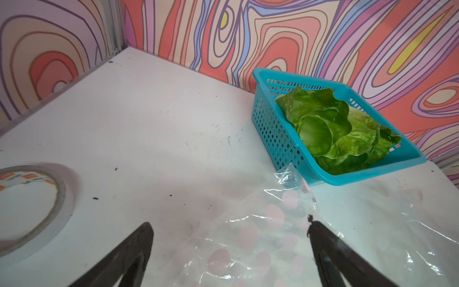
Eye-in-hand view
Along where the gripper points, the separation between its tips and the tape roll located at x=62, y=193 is 7.2 centimetres.
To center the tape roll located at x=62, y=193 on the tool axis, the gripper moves 18.7 centimetres to the left and 4.1 centimetres down.
